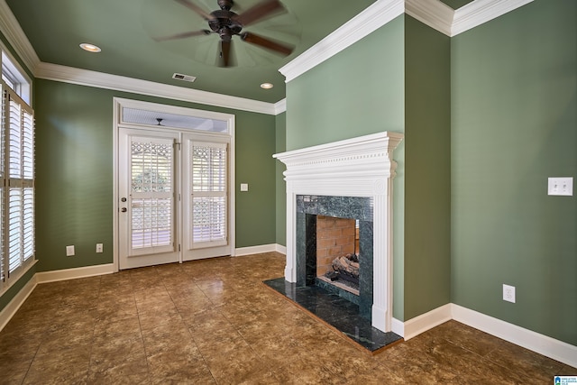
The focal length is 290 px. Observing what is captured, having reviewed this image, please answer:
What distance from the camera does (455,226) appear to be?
265cm

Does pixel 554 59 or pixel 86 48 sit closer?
pixel 554 59

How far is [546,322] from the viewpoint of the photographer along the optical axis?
2.10 metres

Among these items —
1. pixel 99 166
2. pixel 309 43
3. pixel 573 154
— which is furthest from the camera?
pixel 99 166

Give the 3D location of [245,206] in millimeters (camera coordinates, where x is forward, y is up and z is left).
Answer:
(5176, -256, 760)

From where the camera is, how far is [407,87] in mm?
2359

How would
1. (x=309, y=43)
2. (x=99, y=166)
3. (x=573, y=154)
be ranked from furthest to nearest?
(x=99, y=166), (x=309, y=43), (x=573, y=154)

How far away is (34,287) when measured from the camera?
11.5ft

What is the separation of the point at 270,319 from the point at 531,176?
2.40 metres

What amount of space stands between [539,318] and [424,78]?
2.04 meters

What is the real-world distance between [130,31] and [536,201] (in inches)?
151

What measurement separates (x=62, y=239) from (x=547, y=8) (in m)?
5.45

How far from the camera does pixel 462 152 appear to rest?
2596mm

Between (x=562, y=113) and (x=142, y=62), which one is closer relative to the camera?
(x=562, y=113)

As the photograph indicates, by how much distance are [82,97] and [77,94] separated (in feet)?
0.23

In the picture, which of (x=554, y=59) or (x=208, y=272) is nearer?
(x=554, y=59)

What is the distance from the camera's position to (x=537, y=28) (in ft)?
7.04

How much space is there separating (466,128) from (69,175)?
4628 millimetres

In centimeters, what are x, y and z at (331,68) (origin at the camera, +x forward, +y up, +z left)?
(308, 131, -45)

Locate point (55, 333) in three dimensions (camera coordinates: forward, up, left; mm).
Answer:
(2430, -1171, 1941)

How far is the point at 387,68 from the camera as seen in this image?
2479mm

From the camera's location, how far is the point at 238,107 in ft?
16.7

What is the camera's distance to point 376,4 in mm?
2447
